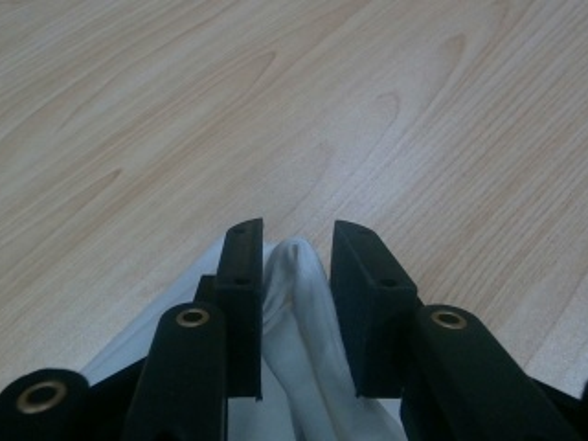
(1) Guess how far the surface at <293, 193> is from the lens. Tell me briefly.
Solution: The surface at <293, 193> lies at roughly 166 mm from the camera.
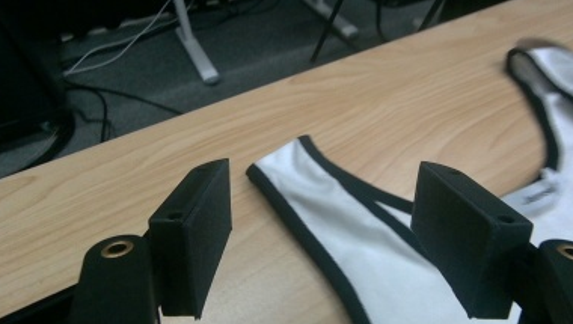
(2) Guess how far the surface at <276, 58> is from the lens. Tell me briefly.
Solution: The surface at <276, 58> lies at roughly 1527 mm from the camera.
